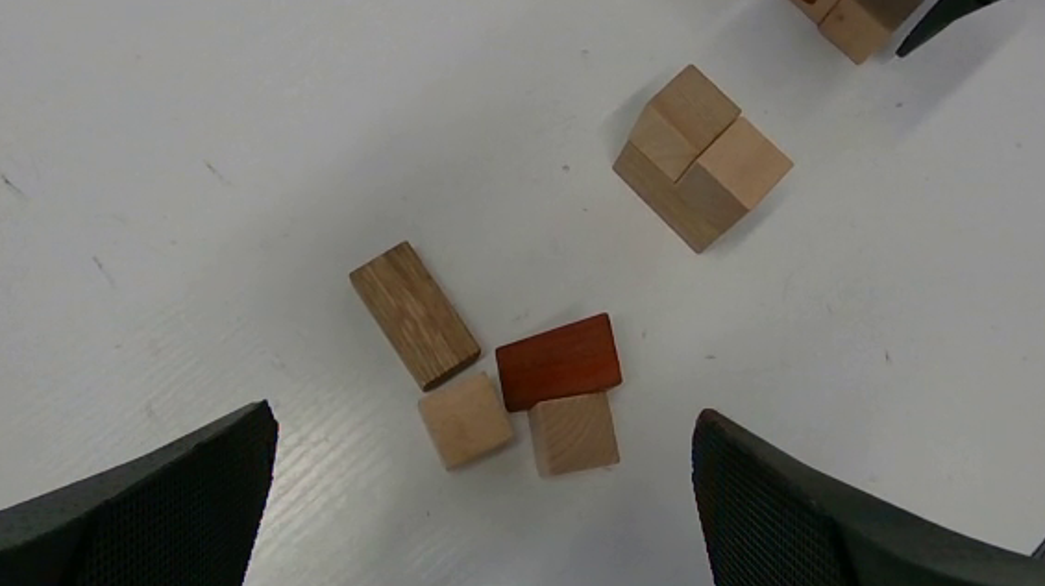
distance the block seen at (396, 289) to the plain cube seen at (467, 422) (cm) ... 6.7
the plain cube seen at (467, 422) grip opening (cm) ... 3.0
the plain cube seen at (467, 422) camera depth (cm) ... 28.9
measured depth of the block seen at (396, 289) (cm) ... 31.2
